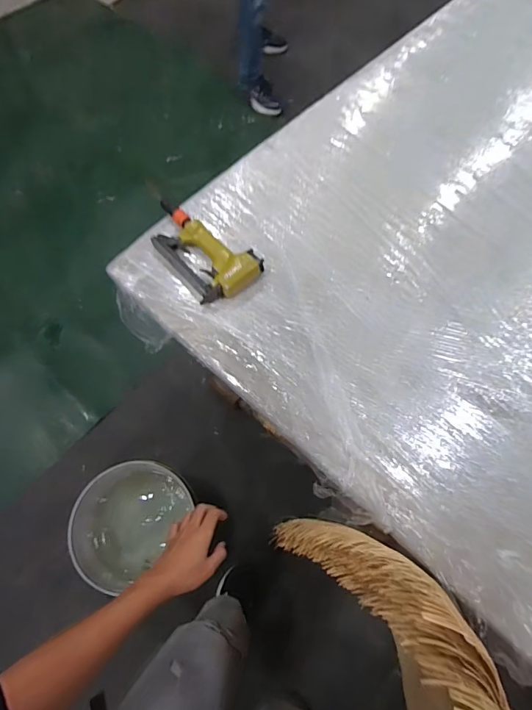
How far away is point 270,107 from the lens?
2.067 m

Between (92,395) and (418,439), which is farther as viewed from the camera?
(92,395)

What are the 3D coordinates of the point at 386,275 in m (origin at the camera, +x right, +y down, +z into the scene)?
(0.246, -0.163, 0.866)

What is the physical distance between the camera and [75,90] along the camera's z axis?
6.622 ft

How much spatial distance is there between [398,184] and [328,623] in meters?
1.218

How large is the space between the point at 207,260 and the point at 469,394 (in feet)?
1.800

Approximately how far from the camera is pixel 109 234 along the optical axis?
1.777 meters

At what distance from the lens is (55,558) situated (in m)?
1.325

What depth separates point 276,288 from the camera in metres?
0.827

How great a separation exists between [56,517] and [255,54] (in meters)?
2.053

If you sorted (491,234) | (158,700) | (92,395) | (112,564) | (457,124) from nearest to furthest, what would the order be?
(158,700) → (491,234) → (457,124) → (112,564) → (92,395)

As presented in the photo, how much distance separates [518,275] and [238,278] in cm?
58.5

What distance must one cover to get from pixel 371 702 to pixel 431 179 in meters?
1.338

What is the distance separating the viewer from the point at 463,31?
1.196 meters

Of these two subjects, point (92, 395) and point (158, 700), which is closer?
point (158, 700)

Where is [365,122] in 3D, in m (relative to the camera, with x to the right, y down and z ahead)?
(0.239, -0.559, 1.017)

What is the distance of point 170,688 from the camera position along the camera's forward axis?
0.618 meters

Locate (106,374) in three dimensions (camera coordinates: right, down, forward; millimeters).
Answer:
(-604, 74, 1608)

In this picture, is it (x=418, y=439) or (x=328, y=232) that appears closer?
(x=418, y=439)

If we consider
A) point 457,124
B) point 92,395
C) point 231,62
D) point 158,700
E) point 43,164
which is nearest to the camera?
point 158,700

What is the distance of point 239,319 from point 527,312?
22.67 inches

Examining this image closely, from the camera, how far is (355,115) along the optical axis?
3.374 feet

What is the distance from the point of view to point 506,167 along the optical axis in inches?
38.94
